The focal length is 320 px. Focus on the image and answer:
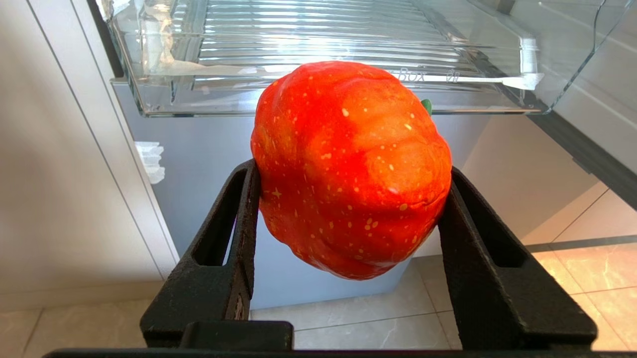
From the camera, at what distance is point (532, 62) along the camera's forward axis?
0.411 meters

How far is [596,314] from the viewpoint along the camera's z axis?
1.119 metres

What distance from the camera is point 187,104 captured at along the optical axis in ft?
0.993

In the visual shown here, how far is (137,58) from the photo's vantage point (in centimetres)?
29.9

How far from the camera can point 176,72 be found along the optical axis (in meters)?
0.310

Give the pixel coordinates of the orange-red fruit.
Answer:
(351, 166)

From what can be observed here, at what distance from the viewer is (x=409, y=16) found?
519 millimetres

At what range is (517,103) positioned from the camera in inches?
15.02
